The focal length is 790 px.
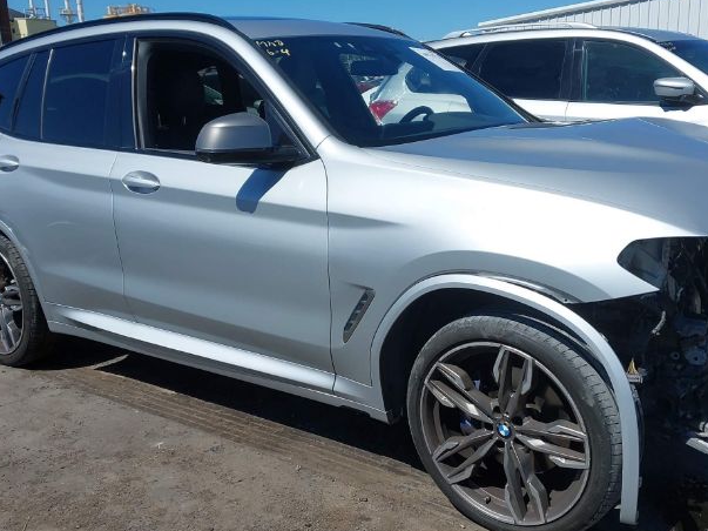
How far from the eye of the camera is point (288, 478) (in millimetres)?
3356

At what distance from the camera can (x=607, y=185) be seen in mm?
2568

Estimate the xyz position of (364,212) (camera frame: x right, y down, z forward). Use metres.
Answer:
(0.04, -0.20, 2.92)

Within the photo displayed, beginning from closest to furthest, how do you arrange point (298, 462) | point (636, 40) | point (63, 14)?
point (298, 462)
point (636, 40)
point (63, 14)

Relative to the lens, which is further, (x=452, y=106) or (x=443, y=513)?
(x=452, y=106)

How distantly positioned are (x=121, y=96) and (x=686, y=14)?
14.5 metres

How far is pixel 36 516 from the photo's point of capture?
317cm

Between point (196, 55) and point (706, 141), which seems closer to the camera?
point (706, 141)

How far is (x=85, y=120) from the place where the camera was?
4059mm

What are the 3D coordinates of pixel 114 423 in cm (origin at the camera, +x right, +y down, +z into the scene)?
(-119, 79, 400)

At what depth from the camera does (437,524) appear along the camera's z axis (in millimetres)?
2952

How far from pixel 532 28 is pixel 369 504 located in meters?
5.09

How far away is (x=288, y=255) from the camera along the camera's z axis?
3.14 meters

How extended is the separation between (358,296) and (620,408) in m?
1.04

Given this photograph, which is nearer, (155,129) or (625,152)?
(625,152)

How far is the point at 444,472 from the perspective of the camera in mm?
2960

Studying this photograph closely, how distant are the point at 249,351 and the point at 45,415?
136 centimetres

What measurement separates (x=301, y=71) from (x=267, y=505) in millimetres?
1802

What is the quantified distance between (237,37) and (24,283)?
1.94m

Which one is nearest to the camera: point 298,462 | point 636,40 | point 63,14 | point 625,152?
point 625,152

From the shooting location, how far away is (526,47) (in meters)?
6.87

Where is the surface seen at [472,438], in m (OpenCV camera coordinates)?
(0.43, 0.63, 2.86)

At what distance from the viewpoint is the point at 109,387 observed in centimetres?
448
